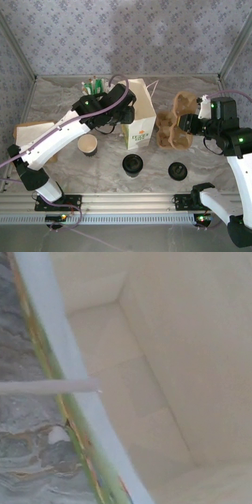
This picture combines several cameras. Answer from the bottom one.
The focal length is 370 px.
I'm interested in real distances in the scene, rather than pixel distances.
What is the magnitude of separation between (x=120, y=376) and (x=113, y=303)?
8.5 cm

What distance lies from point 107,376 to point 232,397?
0.157m

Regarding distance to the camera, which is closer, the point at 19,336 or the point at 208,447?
the point at 208,447

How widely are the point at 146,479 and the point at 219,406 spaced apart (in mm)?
124

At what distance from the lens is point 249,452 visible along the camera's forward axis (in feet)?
0.919

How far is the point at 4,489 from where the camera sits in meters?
0.355

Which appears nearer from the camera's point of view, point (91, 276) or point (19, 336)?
point (91, 276)

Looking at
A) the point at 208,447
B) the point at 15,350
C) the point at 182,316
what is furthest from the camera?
the point at 15,350

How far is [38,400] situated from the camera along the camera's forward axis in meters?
0.380

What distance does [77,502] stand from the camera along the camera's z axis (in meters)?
0.360

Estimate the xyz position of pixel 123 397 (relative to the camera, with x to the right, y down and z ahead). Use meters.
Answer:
(-0.002, 0.021, 0.393)

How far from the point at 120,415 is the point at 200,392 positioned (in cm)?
10.1

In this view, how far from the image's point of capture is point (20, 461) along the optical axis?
0.363m

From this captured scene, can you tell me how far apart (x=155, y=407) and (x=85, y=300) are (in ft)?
0.437

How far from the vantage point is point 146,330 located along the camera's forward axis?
382mm

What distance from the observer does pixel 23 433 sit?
37.0 centimetres

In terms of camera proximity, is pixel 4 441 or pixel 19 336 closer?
pixel 4 441

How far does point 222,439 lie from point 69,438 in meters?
0.154

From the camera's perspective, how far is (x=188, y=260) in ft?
0.884

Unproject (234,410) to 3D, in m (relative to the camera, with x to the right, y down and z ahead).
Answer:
(0.085, 0.026, 0.282)

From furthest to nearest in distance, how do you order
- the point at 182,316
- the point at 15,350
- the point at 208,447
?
the point at 15,350
the point at 208,447
the point at 182,316

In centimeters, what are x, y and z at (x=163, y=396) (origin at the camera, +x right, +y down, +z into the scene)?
(4.1, 2.1, 39.9)

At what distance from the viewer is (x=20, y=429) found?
0.371 metres
